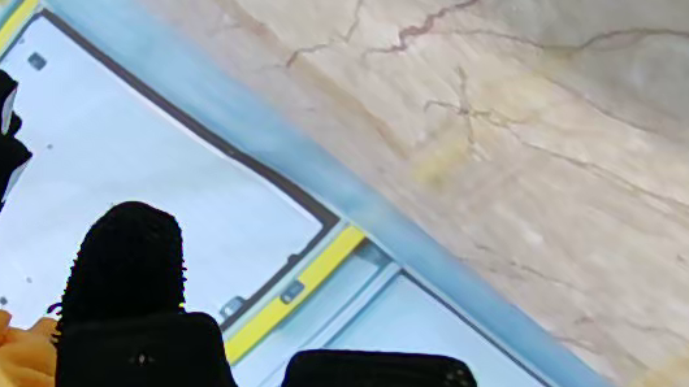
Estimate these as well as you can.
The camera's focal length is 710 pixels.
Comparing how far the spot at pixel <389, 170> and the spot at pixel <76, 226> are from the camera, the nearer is the spot at pixel <389, 170>.
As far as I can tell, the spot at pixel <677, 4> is 0.19 meters from the camera.
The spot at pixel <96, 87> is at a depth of 0.75 meters.
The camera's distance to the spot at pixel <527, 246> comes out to 0.39 meters.
